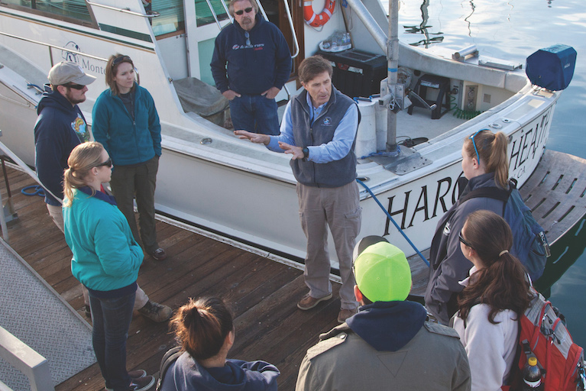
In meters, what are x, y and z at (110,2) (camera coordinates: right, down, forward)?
(-1.62, -1.72, 6.37)

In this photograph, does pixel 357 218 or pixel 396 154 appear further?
pixel 396 154

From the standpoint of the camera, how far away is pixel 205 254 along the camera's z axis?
5.52 meters

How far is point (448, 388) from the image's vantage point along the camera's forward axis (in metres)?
2.15

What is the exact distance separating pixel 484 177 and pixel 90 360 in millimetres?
2602

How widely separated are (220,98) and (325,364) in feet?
15.3

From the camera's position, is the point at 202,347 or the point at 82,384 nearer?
the point at 202,347

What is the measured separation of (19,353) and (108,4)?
14.7ft

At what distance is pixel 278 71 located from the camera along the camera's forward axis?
19.1 ft

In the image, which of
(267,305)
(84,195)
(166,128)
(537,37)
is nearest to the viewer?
(84,195)

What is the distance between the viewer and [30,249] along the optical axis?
5.64 meters

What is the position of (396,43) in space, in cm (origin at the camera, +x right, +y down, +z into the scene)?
(70, -102, 472)

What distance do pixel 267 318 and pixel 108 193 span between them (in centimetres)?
171

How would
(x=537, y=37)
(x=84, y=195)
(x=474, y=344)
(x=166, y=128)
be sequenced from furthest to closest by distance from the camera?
(x=537, y=37), (x=166, y=128), (x=84, y=195), (x=474, y=344)

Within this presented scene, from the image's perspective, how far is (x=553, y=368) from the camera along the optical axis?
256 cm

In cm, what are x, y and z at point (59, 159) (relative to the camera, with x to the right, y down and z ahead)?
(-140, -22, 432)

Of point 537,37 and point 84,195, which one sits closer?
point 84,195

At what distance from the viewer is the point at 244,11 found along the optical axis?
5.47m

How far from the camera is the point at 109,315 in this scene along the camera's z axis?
3.52 metres

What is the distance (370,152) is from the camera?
544cm

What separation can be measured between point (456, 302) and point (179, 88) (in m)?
4.21

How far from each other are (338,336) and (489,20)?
53.0 ft

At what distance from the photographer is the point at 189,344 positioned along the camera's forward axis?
2.18 meters
